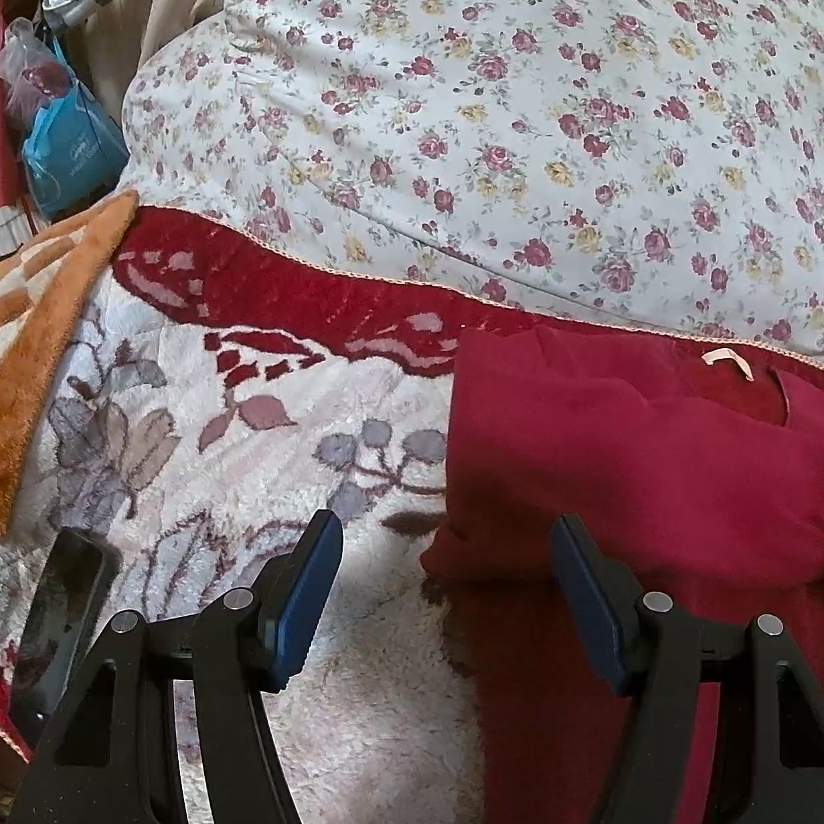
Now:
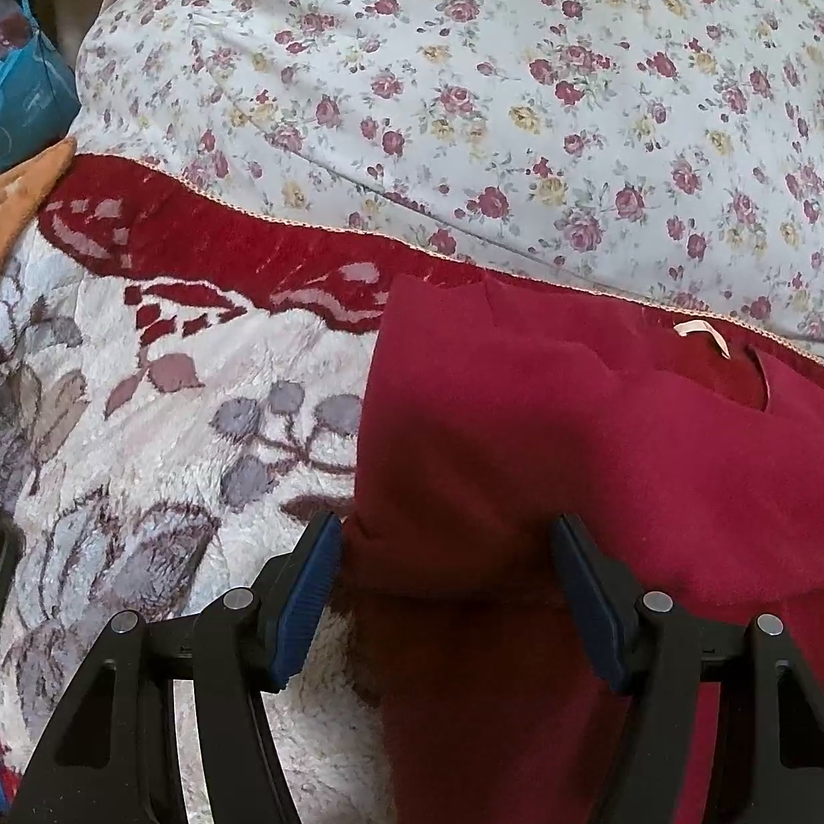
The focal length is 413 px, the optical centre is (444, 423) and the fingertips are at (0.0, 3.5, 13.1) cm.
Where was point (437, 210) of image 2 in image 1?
[487, 262]
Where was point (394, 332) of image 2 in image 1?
[466, 377]
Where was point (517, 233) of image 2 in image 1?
[560, 280]
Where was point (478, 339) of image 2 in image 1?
[534, 381]
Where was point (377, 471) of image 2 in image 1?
[463, 490]
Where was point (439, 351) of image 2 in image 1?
[507, 392]
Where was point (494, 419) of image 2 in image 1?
[555, 444]
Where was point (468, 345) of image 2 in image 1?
[525, 386]
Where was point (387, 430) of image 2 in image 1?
[467, 458]
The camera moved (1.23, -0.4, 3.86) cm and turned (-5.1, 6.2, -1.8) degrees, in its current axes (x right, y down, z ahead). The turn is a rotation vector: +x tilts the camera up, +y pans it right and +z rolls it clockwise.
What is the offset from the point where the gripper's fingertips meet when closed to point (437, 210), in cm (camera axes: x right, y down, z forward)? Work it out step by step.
Same point in image 1: (487, 262)
Lens distortion: too large to triangulate
Depth ≈ 29.9 cm
Right of the camera ≈ -0.5 cm
Down from the camera ≈ -17.0 cm
Offset = (right, down, depth) − fingertips = (-0.5, -17.0, 29.9) − (0.0, 3.5, 13.1) = (-0.5, -20.5, 16.8) cm
Between the fingers? no
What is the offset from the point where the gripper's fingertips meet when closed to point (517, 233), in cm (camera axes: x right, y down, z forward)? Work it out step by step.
Same point in image 1: (560, 280)
Lens distortion: too large to triangulate
Depth ≈ 30.1 cm
Right of the camera ≈ 5.8 cm
Down from the camera ≈ -15.1 cm
Offset = (right, down, depth) − fingertips = (5.8, -15.1, 30.1) − (0.0, 3.5, 13.1) = (5.8, -18.6, 17.0) cm
Between the fingers? no
